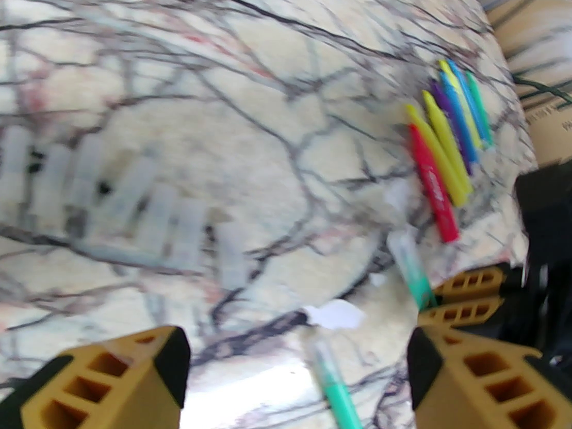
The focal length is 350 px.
Q: Pulling the blue pen located at (482, 131) toward the side edge of the photo it's closest to: right or left?
A: Right.
Q: Suppose someone pokes the green pen located at (473, 85) so it slides left in the picture; does it go toward the centre or away from the centre of the frame?
A: Toward the centre.
Q: With the gripper at the image centre, which of its sides is less likely to bump the green pen located at (473, 85), right or left?
A: Left.
